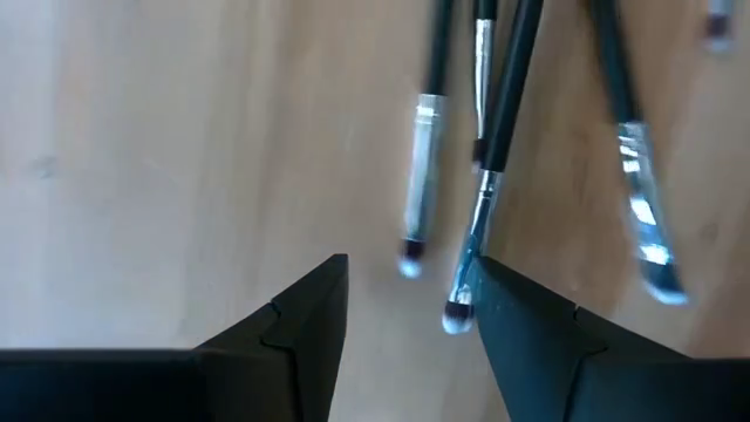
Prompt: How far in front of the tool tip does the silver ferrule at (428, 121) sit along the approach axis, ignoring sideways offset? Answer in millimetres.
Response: 10 mm.

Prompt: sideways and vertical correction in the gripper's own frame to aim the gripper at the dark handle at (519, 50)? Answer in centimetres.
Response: Right 2.7 cm and up 6.2 cm.

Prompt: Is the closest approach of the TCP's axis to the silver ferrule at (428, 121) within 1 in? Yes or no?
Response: No.

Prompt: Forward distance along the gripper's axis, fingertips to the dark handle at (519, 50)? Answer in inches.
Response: 0.4 in.

